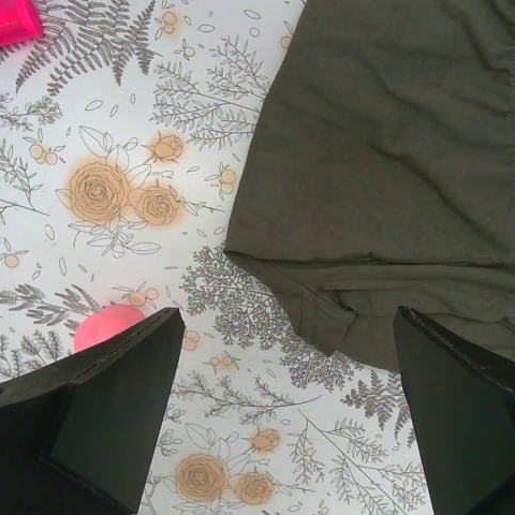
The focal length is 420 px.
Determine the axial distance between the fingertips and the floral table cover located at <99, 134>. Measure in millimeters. 164mm
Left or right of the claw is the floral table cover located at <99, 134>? Left
